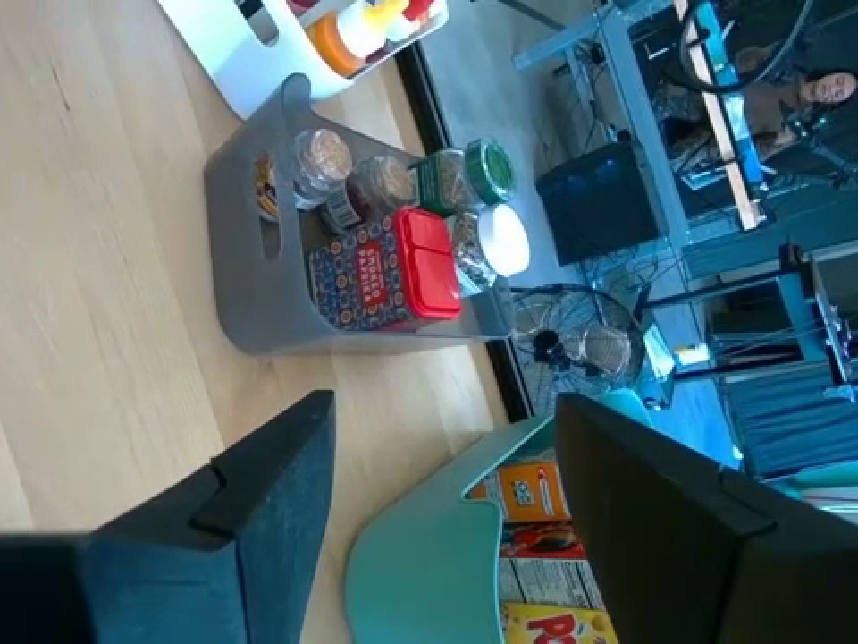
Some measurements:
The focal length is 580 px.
Q: Sideways distance, fingertips to the yellow-tipped bottle?
A: It's 40 mm to the left.
Q: How far in front of the tool tip does the yellow-tipped bottle sit along the approach axis, ignoring sideways offset?
A: 271 mm ahead.
Q: Seen from my wrist camera, is the yellow-tipped bottle above or below my line, and how far?
A: That's 91 mm up, gripper frame.
